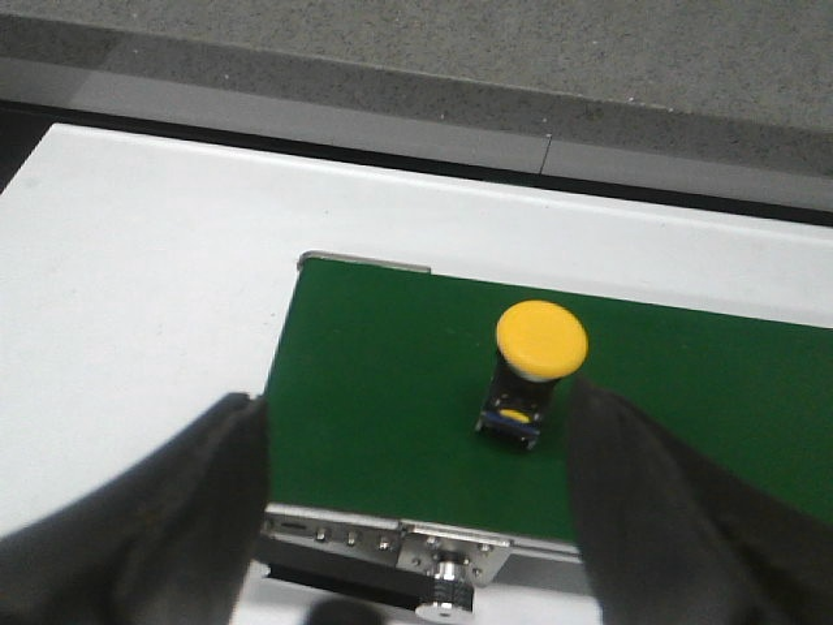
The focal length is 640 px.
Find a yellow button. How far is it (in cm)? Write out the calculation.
Position in the image: (542, 339)
Endpoints: (497, 341), (587, 341)
Size in the image = 587 - 497 = 90 px
Physical size ≈ 3.7 cm
Distance from the camera = focal length * physical size / size in the image = 640 * 3.7 / 90 = 26.3 cm
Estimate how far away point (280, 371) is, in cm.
33.4
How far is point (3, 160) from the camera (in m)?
0.513
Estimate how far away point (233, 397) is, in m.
0.102
